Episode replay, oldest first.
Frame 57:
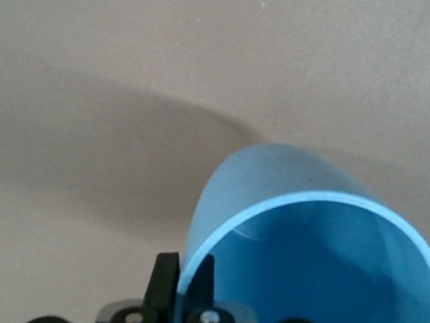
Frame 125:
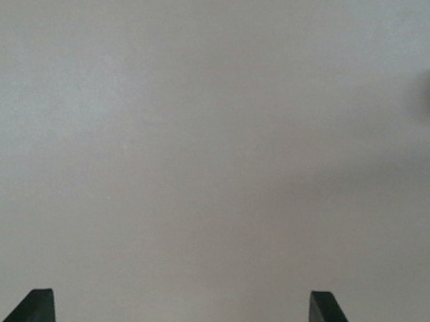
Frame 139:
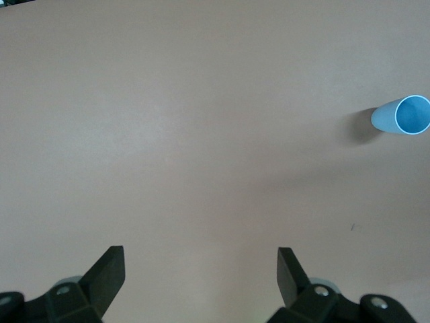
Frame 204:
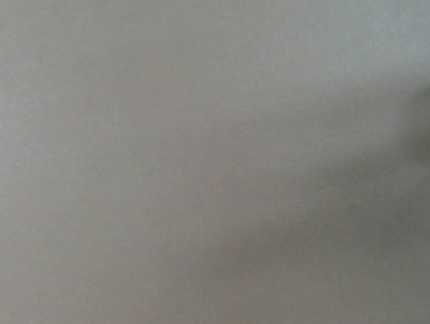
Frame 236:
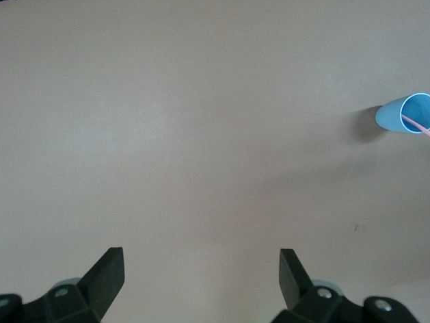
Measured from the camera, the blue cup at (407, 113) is 57.7 centimeters away.
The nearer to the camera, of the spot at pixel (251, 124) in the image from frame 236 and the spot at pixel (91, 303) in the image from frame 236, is the spot at pixel (91, 303) in the image from frame 236.
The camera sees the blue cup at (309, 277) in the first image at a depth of 21.5 centimeters.
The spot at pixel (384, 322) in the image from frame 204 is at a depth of 66.9 centimeters.
